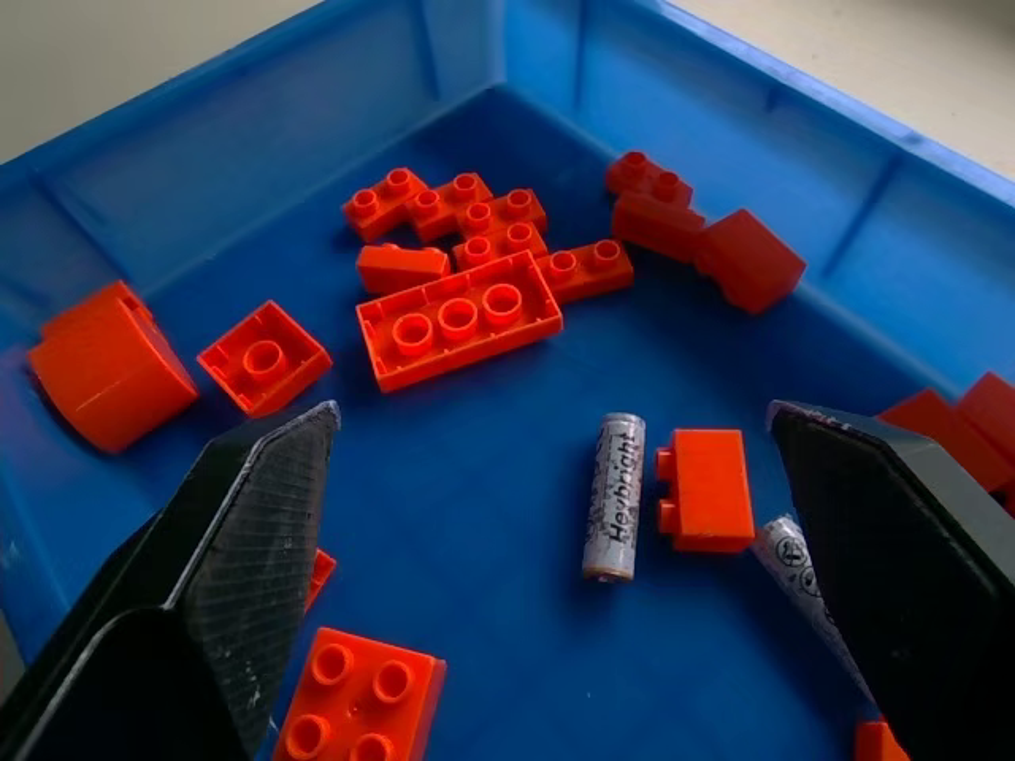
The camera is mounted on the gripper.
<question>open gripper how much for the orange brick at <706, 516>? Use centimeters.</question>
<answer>1.9</answer>
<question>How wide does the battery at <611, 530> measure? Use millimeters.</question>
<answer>12</answer>
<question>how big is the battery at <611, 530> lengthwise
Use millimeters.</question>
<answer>45</answer>
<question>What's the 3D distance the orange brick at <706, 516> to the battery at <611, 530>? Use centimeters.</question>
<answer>2.4</answer>
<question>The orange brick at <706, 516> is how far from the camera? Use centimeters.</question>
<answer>15.4</answer>
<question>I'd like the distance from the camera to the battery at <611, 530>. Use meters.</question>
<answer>0.158</answer>
